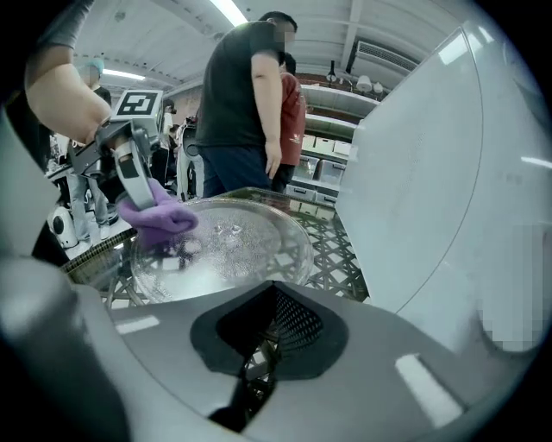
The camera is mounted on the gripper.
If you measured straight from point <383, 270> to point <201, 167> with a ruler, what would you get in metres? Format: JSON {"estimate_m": 2.06}
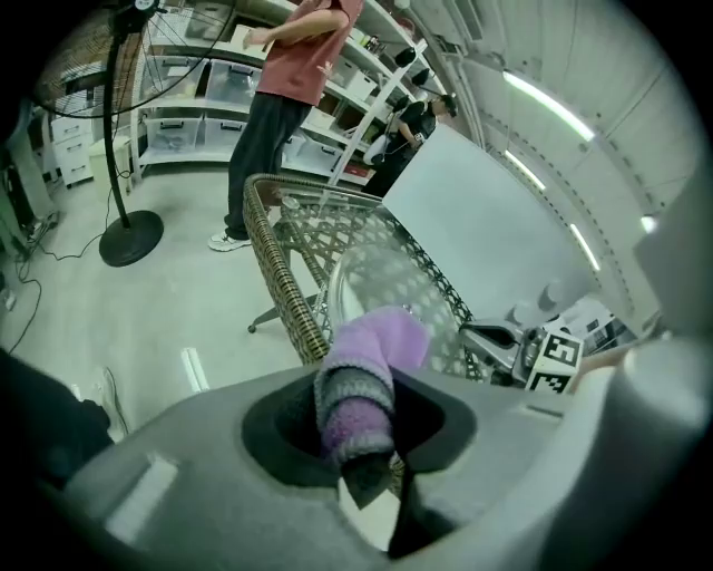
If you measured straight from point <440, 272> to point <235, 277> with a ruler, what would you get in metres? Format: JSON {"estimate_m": 0.91}
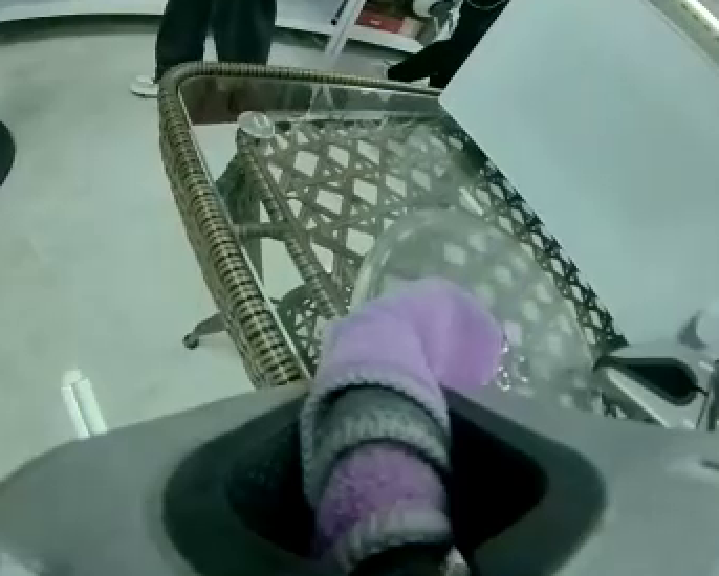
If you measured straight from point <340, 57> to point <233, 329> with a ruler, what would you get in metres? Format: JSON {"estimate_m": 2.08}
